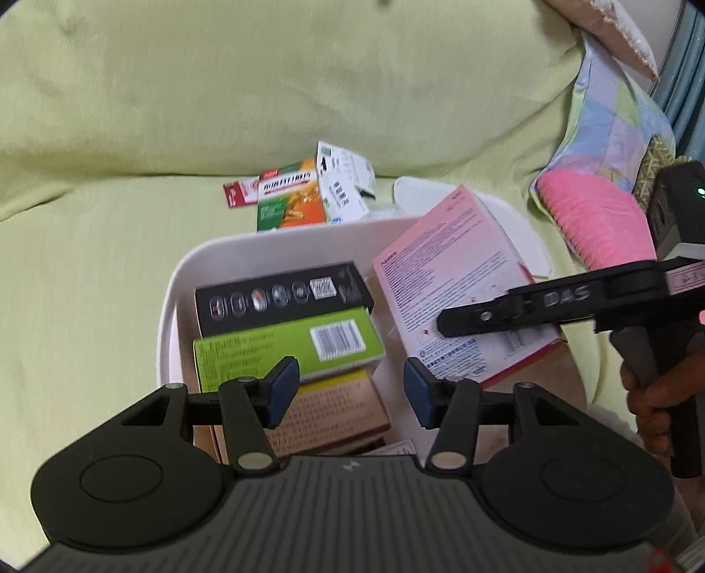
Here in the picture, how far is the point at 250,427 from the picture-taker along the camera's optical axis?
0.241 feet

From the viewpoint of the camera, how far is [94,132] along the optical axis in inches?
13.59

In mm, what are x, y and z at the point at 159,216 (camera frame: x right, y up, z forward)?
(-281, 101, 408)

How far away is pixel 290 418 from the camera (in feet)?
0.58

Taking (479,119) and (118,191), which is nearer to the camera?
(118,191)

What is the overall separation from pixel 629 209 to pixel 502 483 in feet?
2.99

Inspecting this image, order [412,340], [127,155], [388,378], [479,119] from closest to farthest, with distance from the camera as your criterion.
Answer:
[412,340], [388,378], [127,155], [479,119]

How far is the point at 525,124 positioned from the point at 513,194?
0.537ft

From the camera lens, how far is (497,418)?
89mm

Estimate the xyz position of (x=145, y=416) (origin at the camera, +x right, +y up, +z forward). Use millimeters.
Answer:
(-57, -35, 71)

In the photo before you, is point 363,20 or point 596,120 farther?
point 596,120

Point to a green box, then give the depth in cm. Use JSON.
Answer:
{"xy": [282, 347], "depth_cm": 19.8}

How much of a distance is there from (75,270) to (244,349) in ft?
1.09

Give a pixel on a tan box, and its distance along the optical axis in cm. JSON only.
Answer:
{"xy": [334, 410], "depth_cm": 18.7}

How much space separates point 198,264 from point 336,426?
0.14 metres

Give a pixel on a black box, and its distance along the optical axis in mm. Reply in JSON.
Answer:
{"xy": [282, 295], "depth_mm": 225}

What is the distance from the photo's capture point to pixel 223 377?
0.18m

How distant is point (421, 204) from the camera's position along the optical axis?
52.6 centimetres

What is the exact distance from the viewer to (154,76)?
1.064 ft

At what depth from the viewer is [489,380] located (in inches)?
7.34

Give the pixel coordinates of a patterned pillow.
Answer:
(617, 123)

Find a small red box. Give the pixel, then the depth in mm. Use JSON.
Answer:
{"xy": [240, 194], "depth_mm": 447}

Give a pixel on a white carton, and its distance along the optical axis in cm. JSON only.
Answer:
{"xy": [344, 198], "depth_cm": 40.2}
